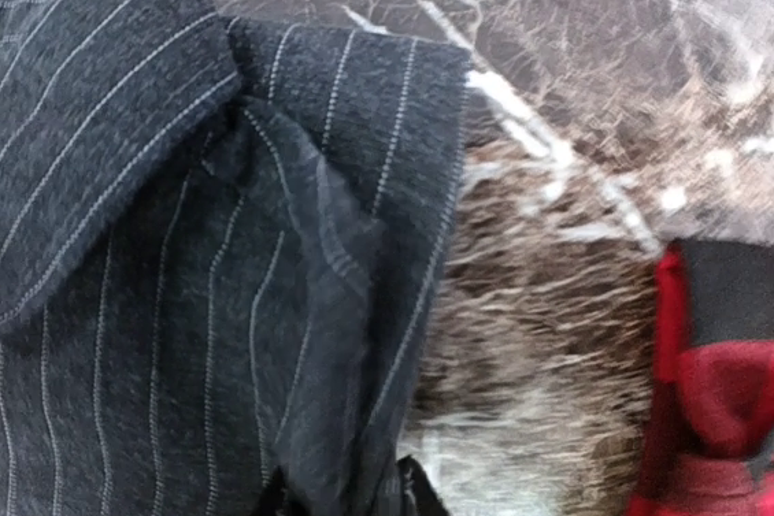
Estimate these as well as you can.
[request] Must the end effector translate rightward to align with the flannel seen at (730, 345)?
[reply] yes
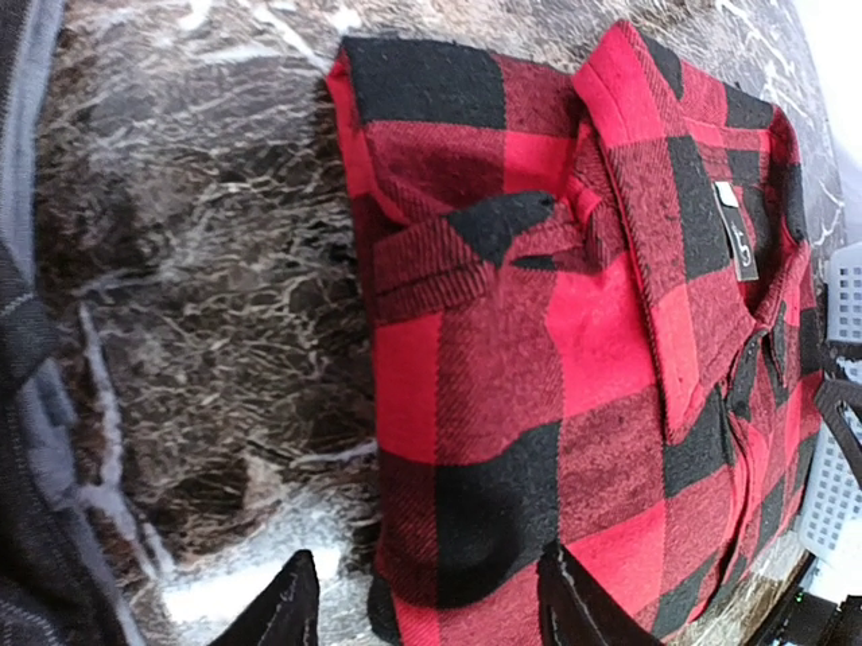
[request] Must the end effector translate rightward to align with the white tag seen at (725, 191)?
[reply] yes
